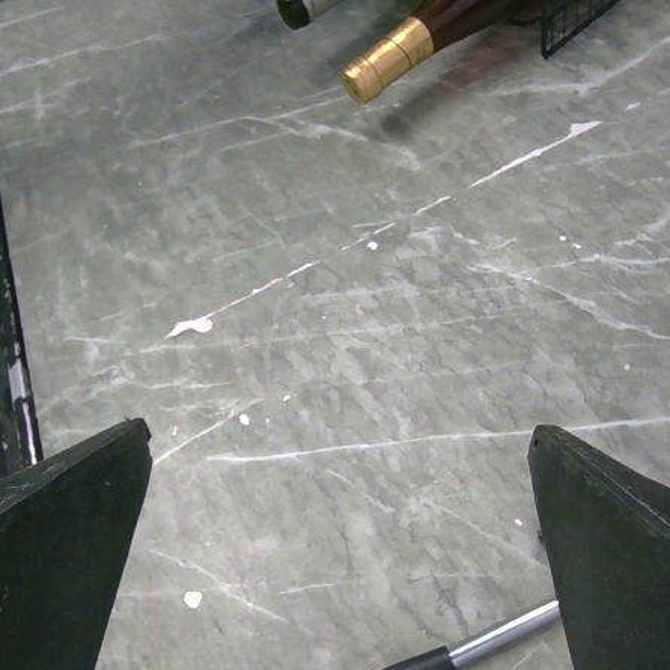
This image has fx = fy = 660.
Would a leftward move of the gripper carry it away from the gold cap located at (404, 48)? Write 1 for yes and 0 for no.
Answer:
1
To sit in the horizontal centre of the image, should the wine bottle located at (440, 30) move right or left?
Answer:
left
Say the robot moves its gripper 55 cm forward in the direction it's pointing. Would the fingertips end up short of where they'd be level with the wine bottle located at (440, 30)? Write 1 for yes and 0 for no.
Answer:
0
